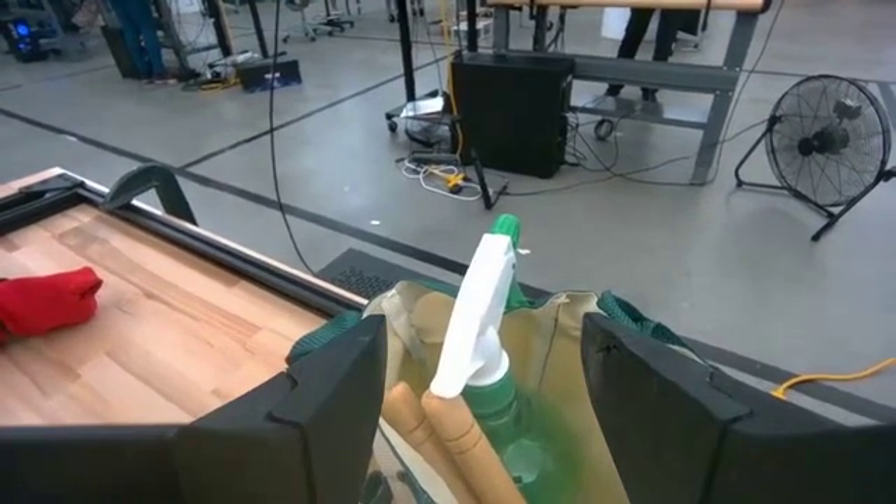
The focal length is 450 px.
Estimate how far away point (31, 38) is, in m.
5.549
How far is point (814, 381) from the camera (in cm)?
134.8
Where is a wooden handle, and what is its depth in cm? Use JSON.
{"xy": [450, 415], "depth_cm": 17.7}
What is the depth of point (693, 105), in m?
2.578
